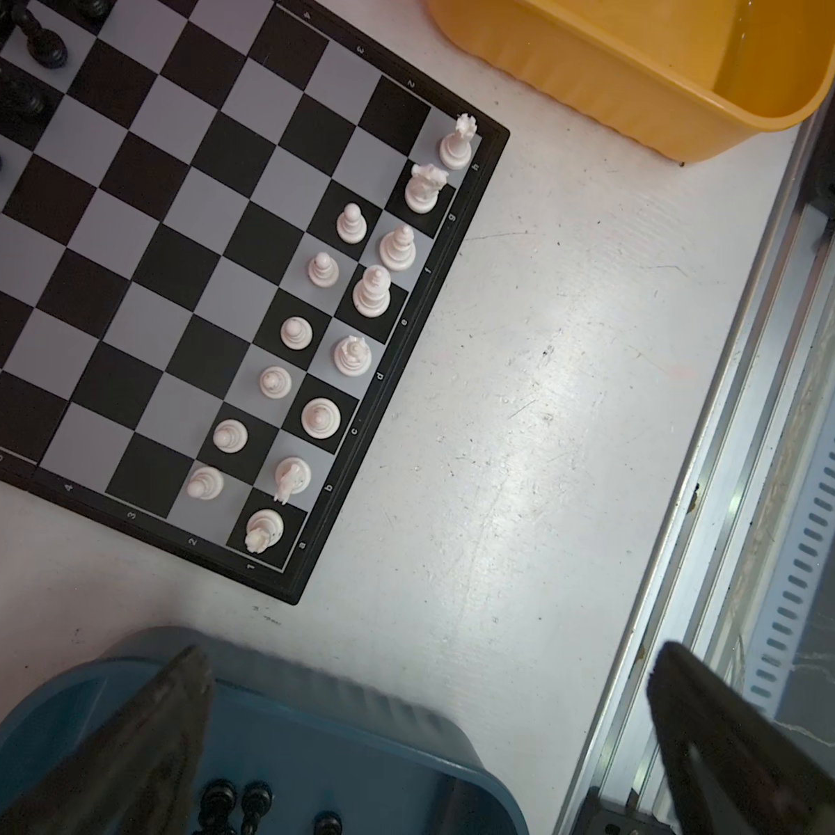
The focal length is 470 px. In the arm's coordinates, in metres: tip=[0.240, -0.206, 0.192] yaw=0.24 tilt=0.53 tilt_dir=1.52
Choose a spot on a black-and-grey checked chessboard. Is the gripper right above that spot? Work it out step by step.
Black-and-grey checked chessboard: pixel (60, 352)
Spot straight below the gripper: (369, 514)
Gap right in the picture ~ -0.152 m
Gap up in the picture ~ 0.084 m
Picture right, in the arm's axes = (cos(yaw), sin(yaw)) = (cos(0.24), sin(0.24)) = (0.971, 0.238)
Picture up, in the arm's axes = (-sin(yaw), cos(yaw)) = (-0.238, 0.971)
Move = gap right * picture right + gap up * picture up = -0.152 * (0.971, 0.238) + 0.084 * (-0.238, 0.971) = (-0.168, 0.045) m
Goal = tip + move = (0.240, -0.206) + (-0.168, 0.045) = (0.072, -0.161) m
Length of the move = sqrt((-0.168)**2 + 0.045**2) = 0.174 m
Lined up (within 0.02 m)? 0.174 >= 0.02, so no
